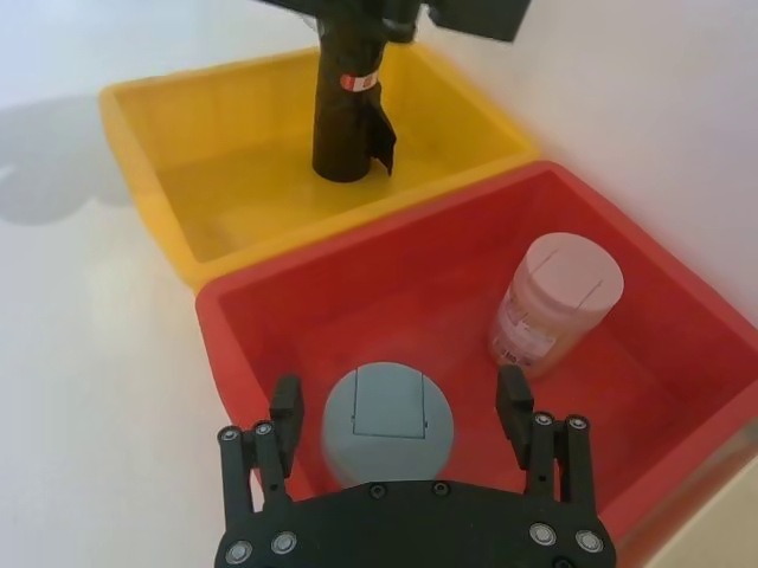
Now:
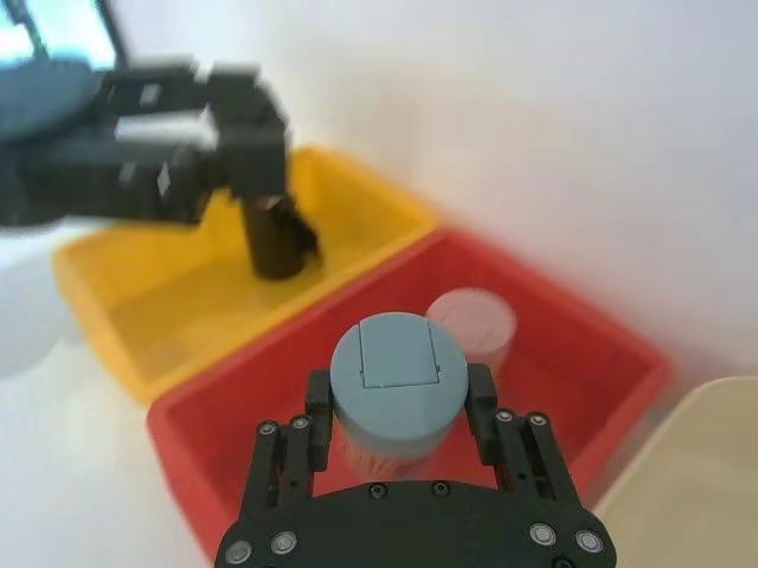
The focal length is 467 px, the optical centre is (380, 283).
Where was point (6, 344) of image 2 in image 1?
[36, 187]
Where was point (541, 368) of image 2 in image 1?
[617, 339]
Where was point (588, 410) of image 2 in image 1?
[660, 394]
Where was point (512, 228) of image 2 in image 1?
[626, 177]
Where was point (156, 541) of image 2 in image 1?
[180, 431]
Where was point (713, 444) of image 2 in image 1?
out of view
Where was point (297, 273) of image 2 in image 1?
[360, 180]
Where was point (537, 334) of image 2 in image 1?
[626, 301]
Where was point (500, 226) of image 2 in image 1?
[612, 172]
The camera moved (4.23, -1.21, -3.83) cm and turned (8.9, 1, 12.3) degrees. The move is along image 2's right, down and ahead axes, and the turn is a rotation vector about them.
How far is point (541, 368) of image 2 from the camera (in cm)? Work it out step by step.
In image 1: (617, 339)
Lens distortion: small
Without the rotation = (617, 339) rotated by (-8.9, -1, -12.3) degrees = (626, 361)
Disparity in x = 626 − 541 = 85 px
Pixels from centre = 626 − 380 = 246 px
Depth = (focal length × move right − pixels from centre × move ahead) / disparity = (467 × 4.23 − 246 × (-3.83)) / 85 = (1975.41 − (-942.18)) / 85 = 2917.59 / 85 = 34.3 cm
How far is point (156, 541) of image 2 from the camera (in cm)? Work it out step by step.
In image 1: (180, 431)
Lens distortion: small
Without the rotation = (180, 431) rotated by (-8.9, -1, -12.3) degrees = (203, 561)
Disparity in x = 203 − 156 = 47 px
Pixels from centre = 203 − 380 = -177 px
Depth = (focal length × move right − pixels from centre × move ahead) / disparity = (467 × 4.23 − (-177) × (-3.83)) / 47 = (1975.41 − 677.91) / 47 = 1297.5 / 47 = 27.6 cm
